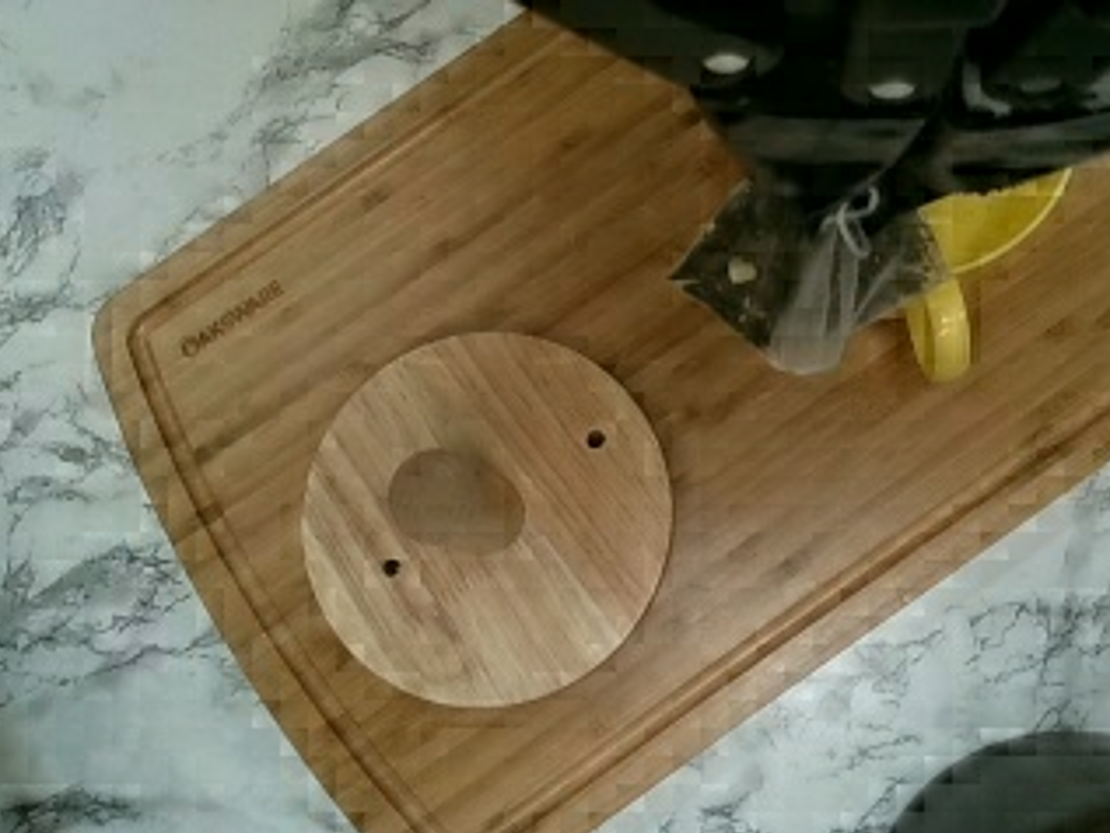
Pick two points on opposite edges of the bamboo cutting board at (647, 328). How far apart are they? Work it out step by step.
True span ≈ 29.3 cm
Edge pixels: (460, 61), (859, 631)
Span in pixels = √((859 - 460)² + (631 - 61)²) = 696 px
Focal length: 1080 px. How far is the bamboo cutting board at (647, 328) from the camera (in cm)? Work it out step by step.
Distance = focal length · true span / span in pixels = 1080 · 29.3 / 696 = 45.5 cm
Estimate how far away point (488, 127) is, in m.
0.464
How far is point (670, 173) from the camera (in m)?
0.453
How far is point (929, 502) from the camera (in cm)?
42.1
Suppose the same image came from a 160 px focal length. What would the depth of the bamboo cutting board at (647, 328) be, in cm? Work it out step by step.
Distance = focal length · true span / span in pixels = 160 · 29.3 / 696 = 6.7 cm
